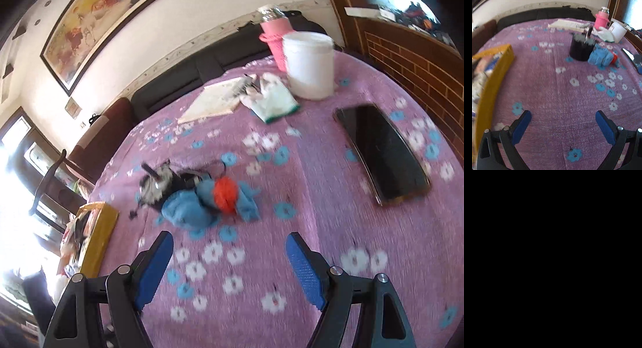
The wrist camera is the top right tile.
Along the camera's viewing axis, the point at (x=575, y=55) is 18.2 centimetres out.
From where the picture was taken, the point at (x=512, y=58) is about 17.8 centimetres away.
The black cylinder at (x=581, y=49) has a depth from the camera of 15.9 centimetres.
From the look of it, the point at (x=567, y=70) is 16.5 centimetres from the camera.
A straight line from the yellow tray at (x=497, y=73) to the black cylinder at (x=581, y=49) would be 18.0 centimetres long.
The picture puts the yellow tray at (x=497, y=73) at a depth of 12.3 centimetres.
